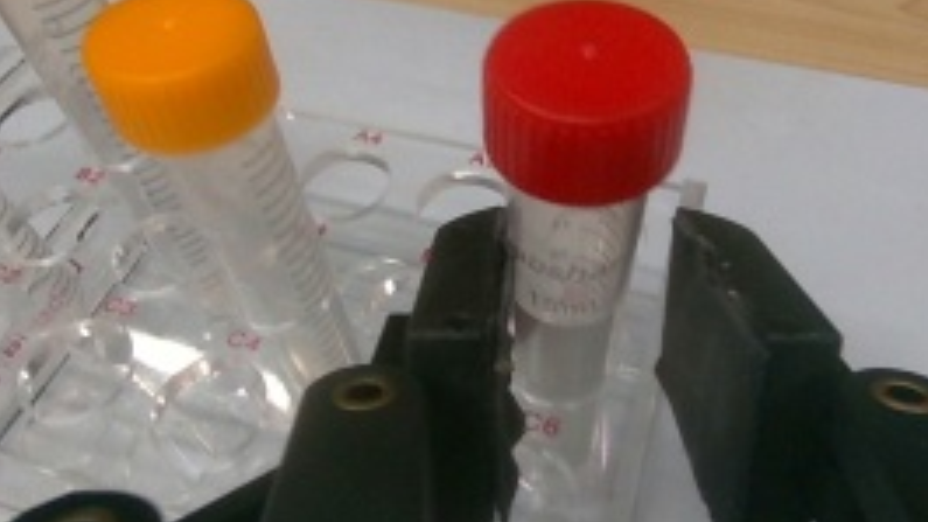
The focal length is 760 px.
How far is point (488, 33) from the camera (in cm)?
28.3
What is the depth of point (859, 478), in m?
0.063
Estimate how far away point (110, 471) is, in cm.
17.9
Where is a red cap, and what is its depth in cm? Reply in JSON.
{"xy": [583, 61], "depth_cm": 6.0}
